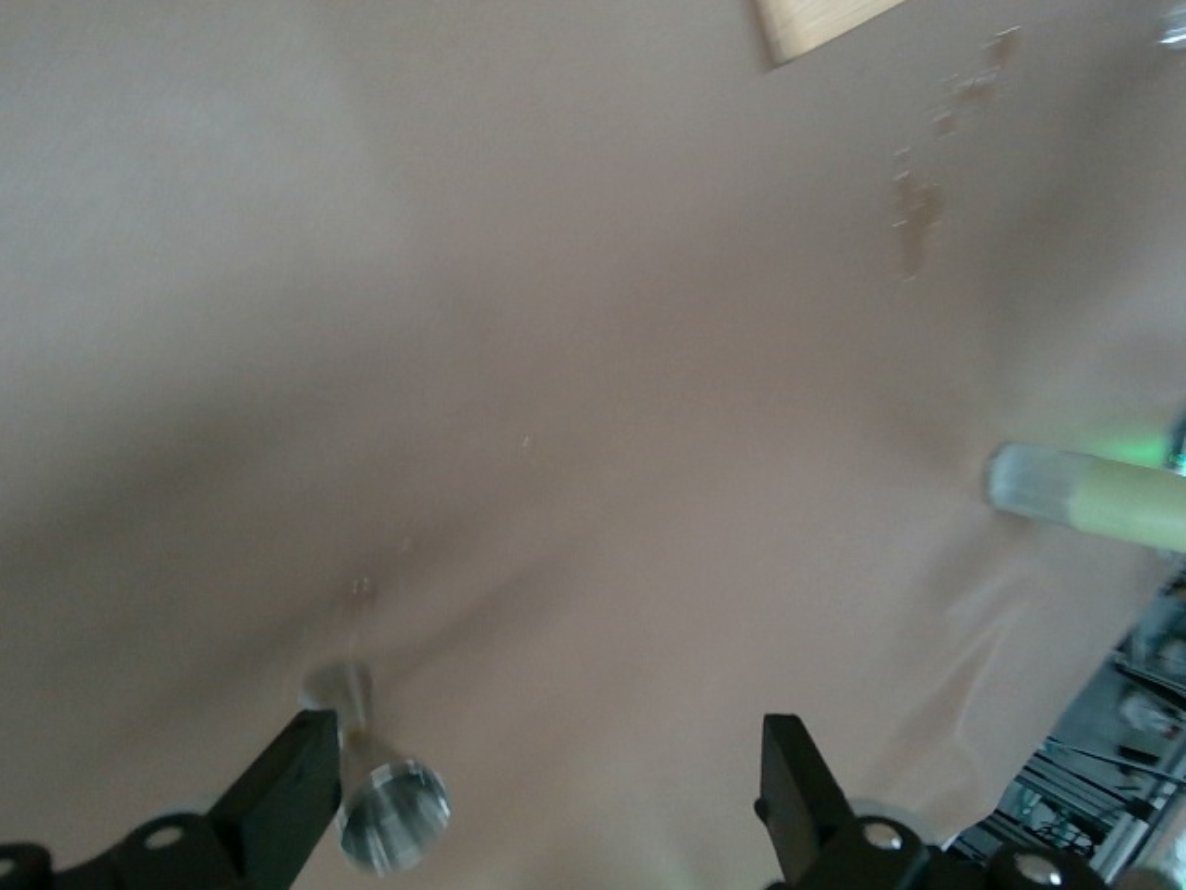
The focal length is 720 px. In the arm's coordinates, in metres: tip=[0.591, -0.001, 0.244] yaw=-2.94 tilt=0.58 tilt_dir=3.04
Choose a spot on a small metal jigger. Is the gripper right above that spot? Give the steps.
Small metal jigger: at (393, 814)
Where the gripper would land: (320, 472)
Offset right in the picture: about -0.005 m, ignoring height (the point only appears right of the landing spot because of the viewpoint)
Offset up in the picture: about -0.131 m
Picture right, in the arm's axes = (cos(yaw), sin(yaw)) = (cos(-2.94), sin(-2.94)) = (-0.980, -0.200)
Picture up, in the arm's axes = (-sin(yaw), cos(yaw)) = (0.200, -0.980)
Move = offset right * picture right + offset up * picture up = -0.005 * (-0.980, -0.200) + (-0.131) * (0.200, -0.980) = (-0.021, 0.129) m
New position = tip + move = (0.591, -0.001) + (-0.021, 0.129) = (0.570, 0.128) m
Length of the move = sqrt((-0.021)^2 + 0.129^2) = 0.131 m
Lined up (within 0.02 m)? 0.131 >= 0.02, so no
